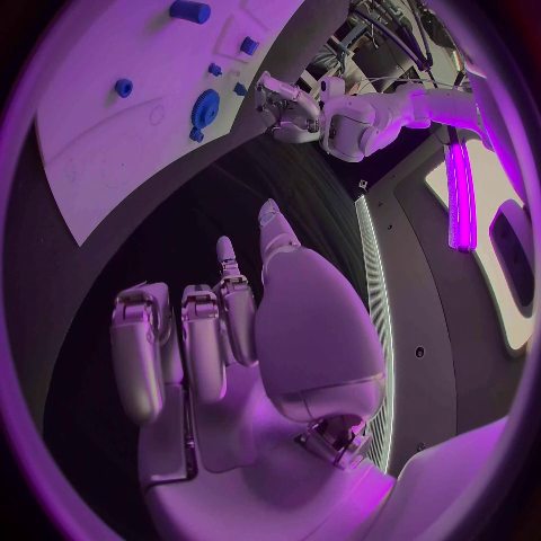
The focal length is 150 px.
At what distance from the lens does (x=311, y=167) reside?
1.70 m

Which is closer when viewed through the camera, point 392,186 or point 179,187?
point 179,187

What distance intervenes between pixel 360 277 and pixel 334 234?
0.54 metres

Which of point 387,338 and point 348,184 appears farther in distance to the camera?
point 348,184

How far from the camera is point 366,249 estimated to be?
6.117ft

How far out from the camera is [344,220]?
5.831 feet

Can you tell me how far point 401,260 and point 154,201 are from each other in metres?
2.10

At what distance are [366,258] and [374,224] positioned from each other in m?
0.58

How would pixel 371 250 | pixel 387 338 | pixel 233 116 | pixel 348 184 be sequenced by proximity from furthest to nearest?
pixel 348 184 > pixel 371 250 > pixel 387 338 > pixel 233 116

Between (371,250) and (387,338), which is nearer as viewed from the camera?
(387,338)

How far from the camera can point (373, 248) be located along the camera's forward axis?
179.3 cm

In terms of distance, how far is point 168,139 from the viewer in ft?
0.57

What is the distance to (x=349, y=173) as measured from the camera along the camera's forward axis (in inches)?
91.96

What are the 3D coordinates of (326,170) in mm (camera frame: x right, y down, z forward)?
(955, -1264, 2112)

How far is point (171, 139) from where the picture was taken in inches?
7.09

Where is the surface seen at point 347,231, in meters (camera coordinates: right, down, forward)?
(1.019, -0.385, 1.718)

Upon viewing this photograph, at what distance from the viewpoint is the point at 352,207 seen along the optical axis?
2.33 meters

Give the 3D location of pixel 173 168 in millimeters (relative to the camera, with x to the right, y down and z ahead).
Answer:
(-186, -162, 244)

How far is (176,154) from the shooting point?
0.22 m

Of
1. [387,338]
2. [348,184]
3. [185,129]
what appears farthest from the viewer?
[348,184]

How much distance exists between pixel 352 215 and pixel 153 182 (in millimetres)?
2573

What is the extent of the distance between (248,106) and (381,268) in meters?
1.95

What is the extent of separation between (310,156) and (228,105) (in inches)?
79.90
